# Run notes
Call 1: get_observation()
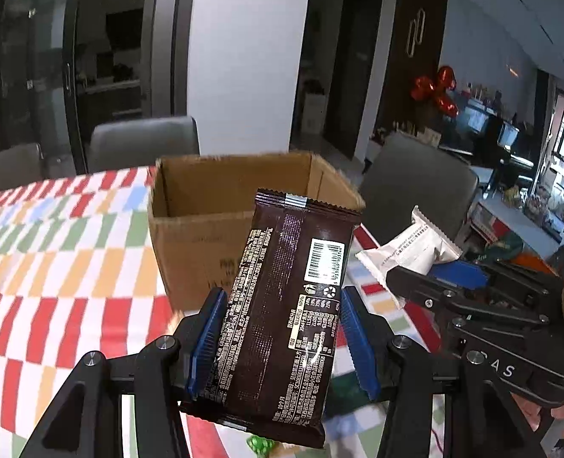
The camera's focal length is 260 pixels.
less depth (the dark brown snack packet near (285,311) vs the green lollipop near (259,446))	the dark brown snack packet
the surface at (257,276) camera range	116 mm
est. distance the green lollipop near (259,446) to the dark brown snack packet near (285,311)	180 mm
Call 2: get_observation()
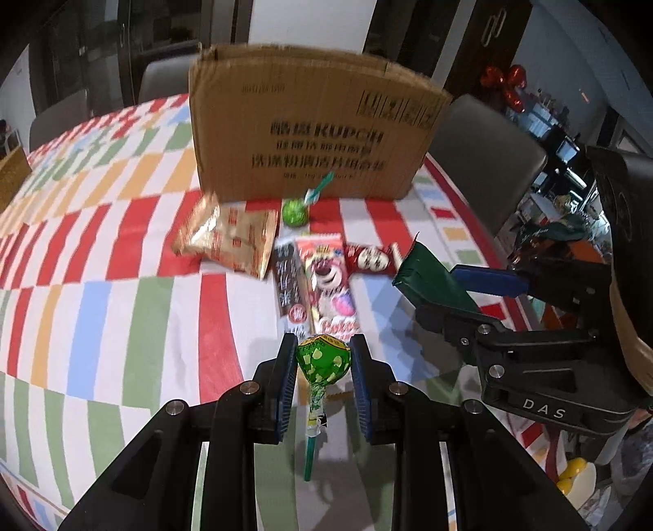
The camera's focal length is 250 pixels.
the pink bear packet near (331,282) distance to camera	190 mm
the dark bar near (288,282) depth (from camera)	189 mm
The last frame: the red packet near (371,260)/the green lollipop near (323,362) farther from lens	the red packet
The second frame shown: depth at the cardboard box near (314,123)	183 mm
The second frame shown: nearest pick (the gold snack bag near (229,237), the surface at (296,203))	the gold snack bag near (229,237)
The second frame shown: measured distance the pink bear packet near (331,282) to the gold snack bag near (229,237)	87 mm
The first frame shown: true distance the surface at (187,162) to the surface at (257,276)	274 mm
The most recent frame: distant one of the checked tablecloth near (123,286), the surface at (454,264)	the surface at (454,264)
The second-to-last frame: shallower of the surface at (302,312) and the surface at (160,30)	the surface at (302,312)
